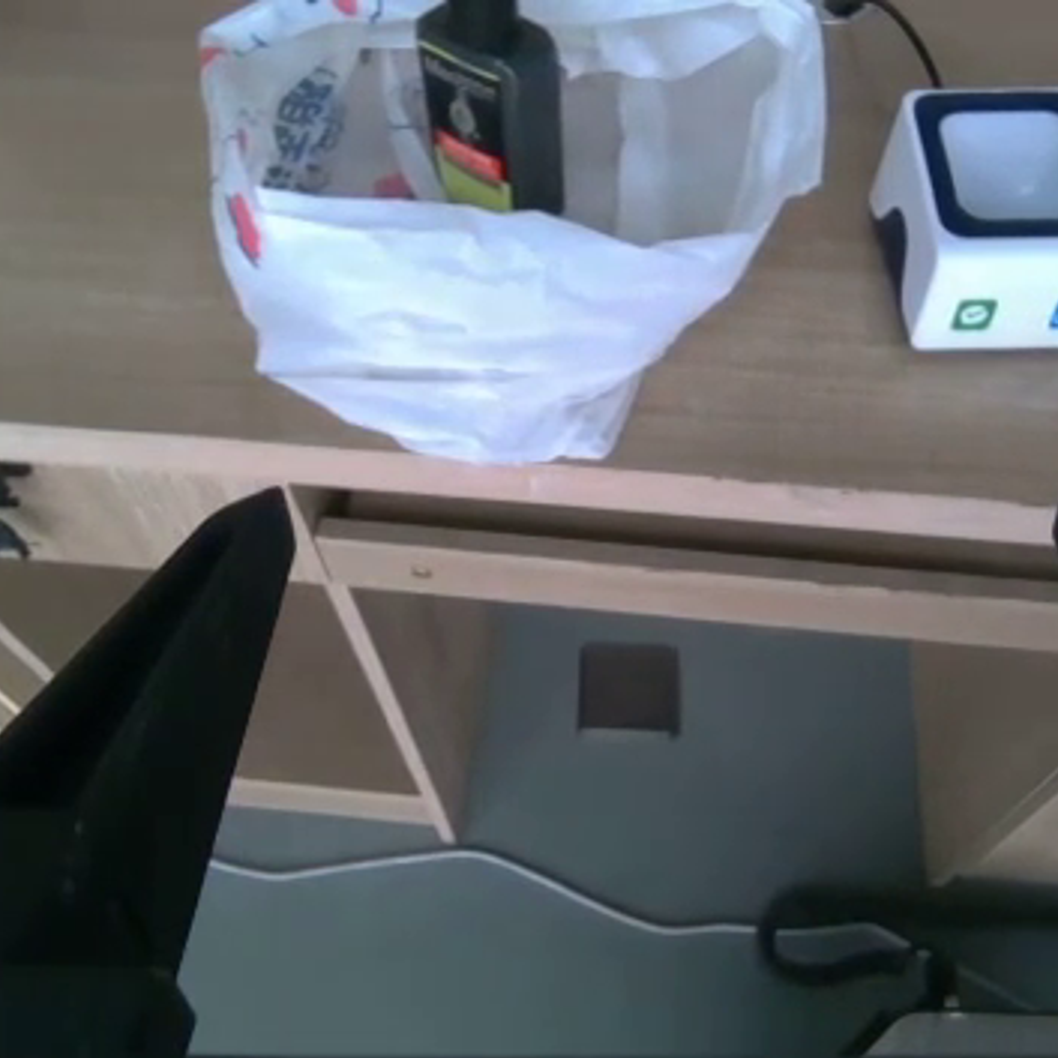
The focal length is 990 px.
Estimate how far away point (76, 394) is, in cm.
44.5
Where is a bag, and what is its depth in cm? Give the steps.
Position in the image: (469, 325)
Edge pixels: (217, 230), (765, 230)
Apparent span = 765 - 217 = 548 px
True span ~ 22.5 cm
Distance from the camera = focal length * true span / apparent span = 990 * 22.5 / 548 = 40.6 cm
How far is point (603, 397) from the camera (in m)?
0.424
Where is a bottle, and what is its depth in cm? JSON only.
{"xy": [490, 55], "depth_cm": 42.0}
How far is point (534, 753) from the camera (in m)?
1.102
